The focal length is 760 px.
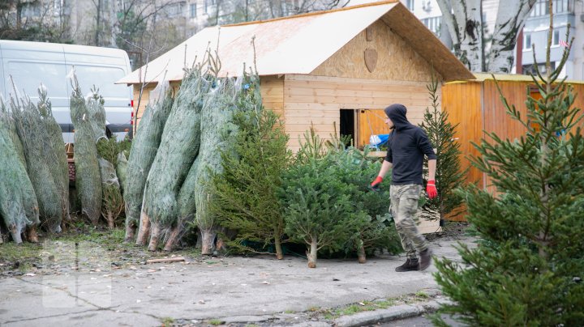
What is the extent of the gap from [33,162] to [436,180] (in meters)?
5.60

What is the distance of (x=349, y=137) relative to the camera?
9.44 m

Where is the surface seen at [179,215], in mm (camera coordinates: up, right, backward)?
(-621, -1332, -9031)

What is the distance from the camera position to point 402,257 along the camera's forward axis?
29.3 feet

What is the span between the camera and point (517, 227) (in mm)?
4434

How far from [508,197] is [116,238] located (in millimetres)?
6460

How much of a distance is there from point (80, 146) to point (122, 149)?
737 millimetres

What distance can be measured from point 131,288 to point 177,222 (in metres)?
2.24

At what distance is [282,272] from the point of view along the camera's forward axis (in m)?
7.83

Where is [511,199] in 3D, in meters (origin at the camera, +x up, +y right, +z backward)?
(-0.23, 1.39, -4.84)

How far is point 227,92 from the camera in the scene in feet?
29.6

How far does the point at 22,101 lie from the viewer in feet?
34.6

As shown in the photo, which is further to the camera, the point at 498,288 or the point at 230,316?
the point at 230,316

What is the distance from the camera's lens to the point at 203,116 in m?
8.95

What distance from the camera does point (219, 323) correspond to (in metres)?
5.71

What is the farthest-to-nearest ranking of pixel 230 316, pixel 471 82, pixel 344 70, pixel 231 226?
pixel 471 82 → pixel 344 70 → pixel 231 226 → pixel 230 316

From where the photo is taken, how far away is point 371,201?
8.45 meters

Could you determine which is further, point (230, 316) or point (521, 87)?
point (521, 87)

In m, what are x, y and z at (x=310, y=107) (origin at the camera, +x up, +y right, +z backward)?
(0.71, 0.23, -9.59)

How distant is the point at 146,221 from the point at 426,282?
12.1ft

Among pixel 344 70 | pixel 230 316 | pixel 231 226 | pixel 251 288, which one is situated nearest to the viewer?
pixel 230 316

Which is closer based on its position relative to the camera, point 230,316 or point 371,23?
point 230,316

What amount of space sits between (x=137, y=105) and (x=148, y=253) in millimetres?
3588
